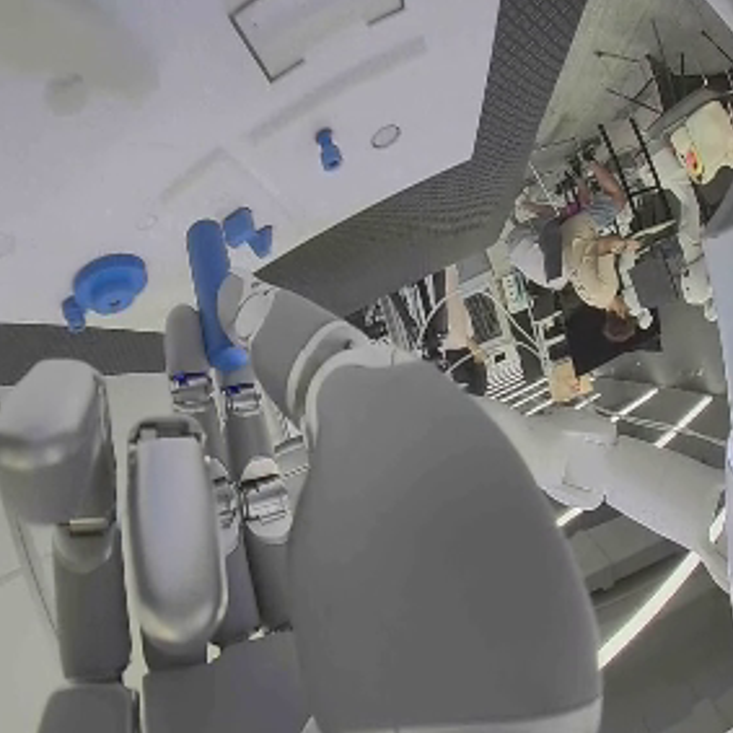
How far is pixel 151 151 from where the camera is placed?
0.155 metres

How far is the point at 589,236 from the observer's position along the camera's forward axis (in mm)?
1849

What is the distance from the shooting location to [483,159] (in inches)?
13.19

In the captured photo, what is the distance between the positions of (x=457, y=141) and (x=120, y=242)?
27.6 cm

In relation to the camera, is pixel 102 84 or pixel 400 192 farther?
pixel 400 192

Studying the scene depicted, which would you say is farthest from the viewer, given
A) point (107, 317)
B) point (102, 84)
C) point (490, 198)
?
point (490, 198)

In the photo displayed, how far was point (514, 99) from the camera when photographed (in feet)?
0.818

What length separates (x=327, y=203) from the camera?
291mm

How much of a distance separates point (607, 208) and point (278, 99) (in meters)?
2.267

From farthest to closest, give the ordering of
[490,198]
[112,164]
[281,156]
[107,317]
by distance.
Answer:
1. [490,198]
2. [107,317]
3. [281,156]
4. [112,164]

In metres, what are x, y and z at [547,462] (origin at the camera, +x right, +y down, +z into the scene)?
(0.240, 0.094, 0.420)

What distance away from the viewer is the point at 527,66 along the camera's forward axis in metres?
0.215

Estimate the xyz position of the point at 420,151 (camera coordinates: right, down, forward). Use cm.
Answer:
(4.8, -14.4, 27.6)

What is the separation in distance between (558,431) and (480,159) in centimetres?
28.7

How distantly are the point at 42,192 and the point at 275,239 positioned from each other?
0.202 metres

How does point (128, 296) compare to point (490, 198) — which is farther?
point (490, 198)

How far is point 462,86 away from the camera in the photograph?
216mm

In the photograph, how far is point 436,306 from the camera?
821mm

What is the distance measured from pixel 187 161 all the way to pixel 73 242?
0.297ft

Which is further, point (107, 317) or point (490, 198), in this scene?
point (490, 198)

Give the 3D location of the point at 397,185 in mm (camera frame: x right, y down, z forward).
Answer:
(31, -136, 314)

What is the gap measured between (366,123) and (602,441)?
426 millimetres

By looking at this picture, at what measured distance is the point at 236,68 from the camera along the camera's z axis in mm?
140
